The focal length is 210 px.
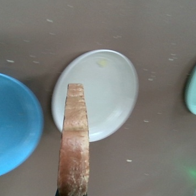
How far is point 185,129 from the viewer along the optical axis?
70.3 cm

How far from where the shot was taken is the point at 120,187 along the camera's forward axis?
2.048 ft

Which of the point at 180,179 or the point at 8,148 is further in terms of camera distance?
the point at 180,179

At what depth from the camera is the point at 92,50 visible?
0.416 m

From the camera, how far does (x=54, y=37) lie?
1.204ft

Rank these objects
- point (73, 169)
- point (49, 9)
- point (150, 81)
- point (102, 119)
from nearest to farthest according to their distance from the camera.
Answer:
point (73, 169) → point (49, 9) → point (102, 119) → point (150, 81)

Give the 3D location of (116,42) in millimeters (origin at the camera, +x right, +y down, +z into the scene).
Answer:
(37, -112, 439)

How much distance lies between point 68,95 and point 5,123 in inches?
8.94

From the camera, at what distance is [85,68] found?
16.25 inches

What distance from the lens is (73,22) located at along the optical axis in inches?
14.82

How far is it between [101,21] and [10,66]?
0.185 metres

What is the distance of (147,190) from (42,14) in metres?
0.638

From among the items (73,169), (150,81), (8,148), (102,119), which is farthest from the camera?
(150,81)

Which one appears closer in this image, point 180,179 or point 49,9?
point 49,9

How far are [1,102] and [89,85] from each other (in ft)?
0.555

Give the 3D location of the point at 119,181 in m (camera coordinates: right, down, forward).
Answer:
(0.062, 0.246, 0.611)

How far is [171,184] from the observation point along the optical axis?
0.797 m

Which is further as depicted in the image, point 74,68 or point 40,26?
point 74,68

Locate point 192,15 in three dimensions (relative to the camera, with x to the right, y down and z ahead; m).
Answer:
(0.224, -0.197, 0.531)

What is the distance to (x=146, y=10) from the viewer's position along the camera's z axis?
45.4cm

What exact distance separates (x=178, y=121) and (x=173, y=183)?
11.64 inches

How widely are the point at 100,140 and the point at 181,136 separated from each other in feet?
1.103

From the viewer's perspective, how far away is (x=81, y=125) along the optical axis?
5.46 inches
